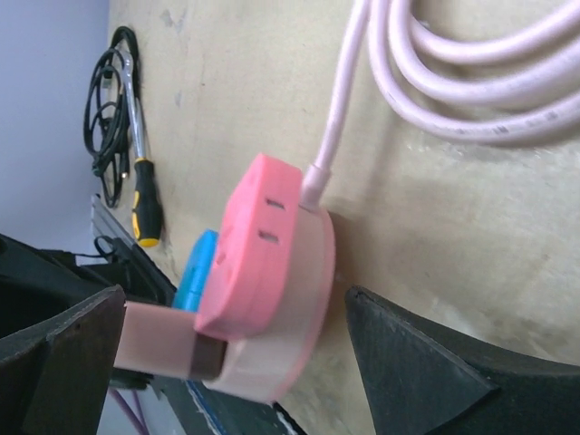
On which side, left or right, of the fingers is the screwdriver?
Answer: Left
How far is the screwdriver beyond where the jaws currently end, along the gripper axis? No need to be exact.
Answer: 21 cm
